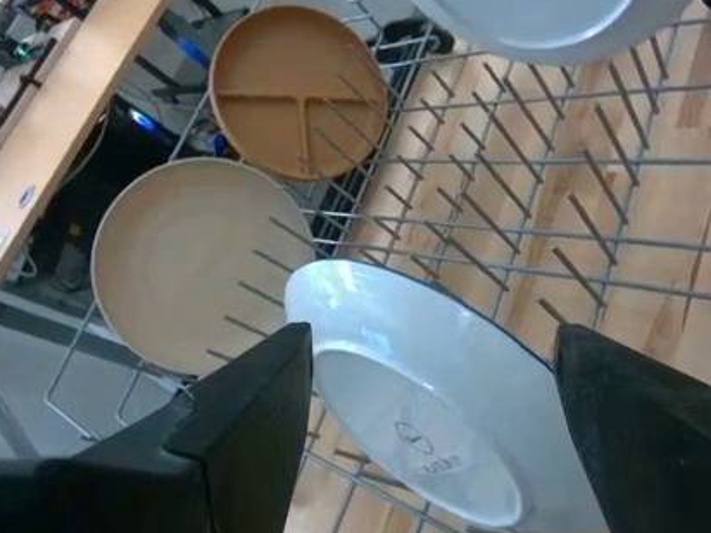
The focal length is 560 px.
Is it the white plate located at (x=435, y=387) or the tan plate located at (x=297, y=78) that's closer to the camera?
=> The white plate
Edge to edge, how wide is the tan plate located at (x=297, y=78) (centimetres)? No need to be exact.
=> 18 centimetres
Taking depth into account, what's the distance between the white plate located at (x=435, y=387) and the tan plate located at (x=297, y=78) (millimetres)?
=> 421 millimetres
